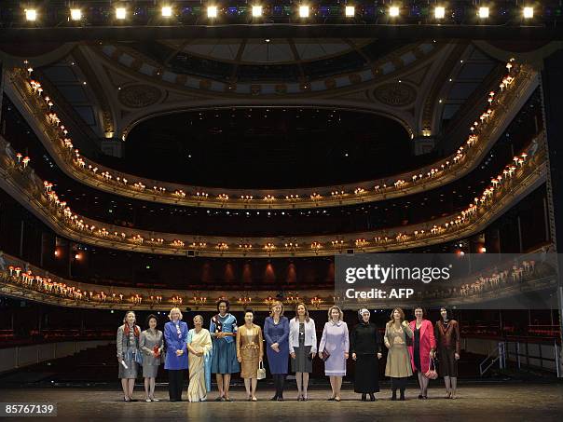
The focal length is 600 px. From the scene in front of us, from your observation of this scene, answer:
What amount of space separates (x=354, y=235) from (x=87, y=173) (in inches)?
690

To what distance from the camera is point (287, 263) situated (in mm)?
42155

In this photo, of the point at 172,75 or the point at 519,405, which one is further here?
the point at 172,75

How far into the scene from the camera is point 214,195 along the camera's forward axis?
138ft

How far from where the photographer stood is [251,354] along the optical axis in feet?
41.6

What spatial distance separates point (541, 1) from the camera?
49.3 ft

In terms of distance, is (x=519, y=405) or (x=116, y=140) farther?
(x=116, y=140)

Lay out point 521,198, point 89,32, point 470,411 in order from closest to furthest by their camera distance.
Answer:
point 470,411 → point 89,32 → point 521,198

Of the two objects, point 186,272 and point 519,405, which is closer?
point 519,405

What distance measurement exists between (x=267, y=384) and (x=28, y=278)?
40.3 ft

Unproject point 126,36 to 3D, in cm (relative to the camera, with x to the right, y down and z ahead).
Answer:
(-409, -459, 1594)

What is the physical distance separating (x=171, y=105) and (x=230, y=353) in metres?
31.2

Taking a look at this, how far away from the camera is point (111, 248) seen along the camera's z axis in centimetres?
3644

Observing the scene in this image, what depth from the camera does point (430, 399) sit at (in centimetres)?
1270

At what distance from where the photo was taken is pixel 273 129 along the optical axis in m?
45.3

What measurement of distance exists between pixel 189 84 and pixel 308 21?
26357 millimetres

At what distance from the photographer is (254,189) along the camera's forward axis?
4301 cm

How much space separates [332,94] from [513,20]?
26.5 metres

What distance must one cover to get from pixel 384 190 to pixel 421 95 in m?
6.85

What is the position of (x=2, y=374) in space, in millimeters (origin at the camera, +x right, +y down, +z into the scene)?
(-10445, 6103, 22657)

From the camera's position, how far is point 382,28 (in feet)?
51.6

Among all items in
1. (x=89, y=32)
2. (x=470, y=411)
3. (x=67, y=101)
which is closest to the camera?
(x=470, y=411)

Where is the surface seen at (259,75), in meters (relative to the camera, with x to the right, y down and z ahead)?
(-1.48, -9.14, 40.91)
